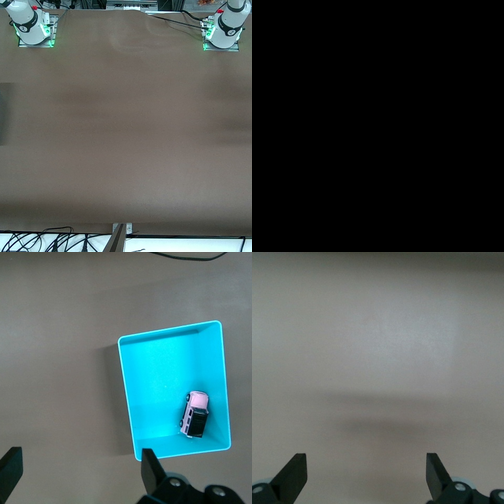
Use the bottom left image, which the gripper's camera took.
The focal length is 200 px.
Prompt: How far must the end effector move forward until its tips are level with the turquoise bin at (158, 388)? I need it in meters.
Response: About 0.376 m.

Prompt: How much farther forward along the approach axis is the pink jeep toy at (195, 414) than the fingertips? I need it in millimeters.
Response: 315 mm from the fingertips.

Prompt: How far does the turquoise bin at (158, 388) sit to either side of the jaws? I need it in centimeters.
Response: Maybe 17.7 cm right.

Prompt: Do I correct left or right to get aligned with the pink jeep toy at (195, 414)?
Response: Confirmed: right.

